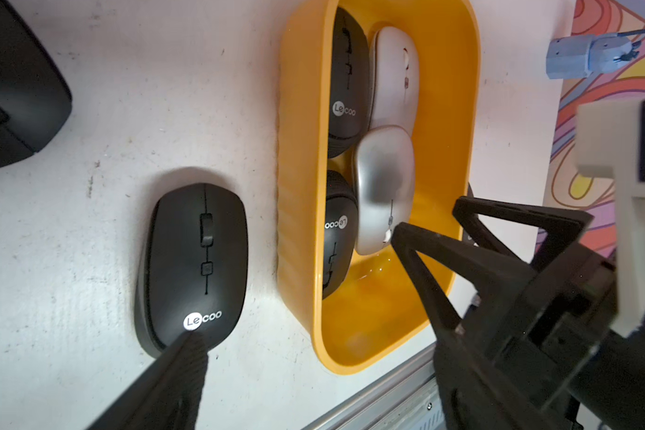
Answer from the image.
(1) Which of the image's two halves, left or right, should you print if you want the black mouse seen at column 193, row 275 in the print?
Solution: left
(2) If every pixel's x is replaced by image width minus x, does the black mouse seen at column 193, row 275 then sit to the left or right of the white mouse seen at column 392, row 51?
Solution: right
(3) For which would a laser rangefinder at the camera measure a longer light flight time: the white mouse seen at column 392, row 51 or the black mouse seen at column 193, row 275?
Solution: the white mouse
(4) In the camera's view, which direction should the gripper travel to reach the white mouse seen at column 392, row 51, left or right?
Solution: right
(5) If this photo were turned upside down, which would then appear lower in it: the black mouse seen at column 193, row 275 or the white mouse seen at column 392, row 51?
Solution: the white mouse
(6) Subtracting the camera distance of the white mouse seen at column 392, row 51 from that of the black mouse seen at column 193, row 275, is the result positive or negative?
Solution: negative
